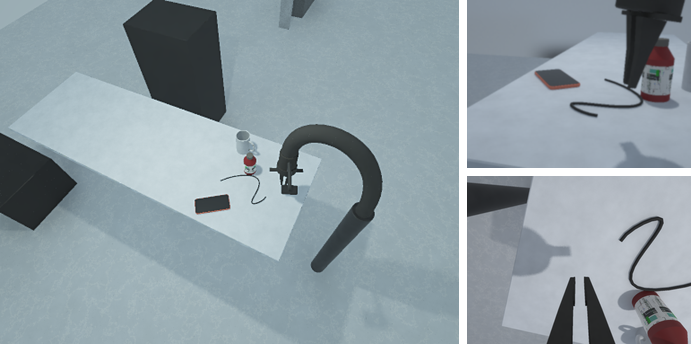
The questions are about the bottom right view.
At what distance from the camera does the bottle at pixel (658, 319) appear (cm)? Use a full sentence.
The estimated depth of the bottle at pixel (658, 319) from the camera is 21.0 cm.
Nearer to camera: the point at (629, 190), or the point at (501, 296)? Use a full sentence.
Between the point at (501, 296) and the point at (629, 190), the nearer to the camera turns out to be the point at (629, 190).
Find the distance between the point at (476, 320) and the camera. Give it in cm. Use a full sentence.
Seen from the camera, the point at (476, 320) lies at a depth of 159.2 cm.
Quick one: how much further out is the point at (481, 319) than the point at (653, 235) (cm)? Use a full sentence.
Compared with the point at (653, 235), the point at (481, 319) is farther from the lens by 137.4 cm.
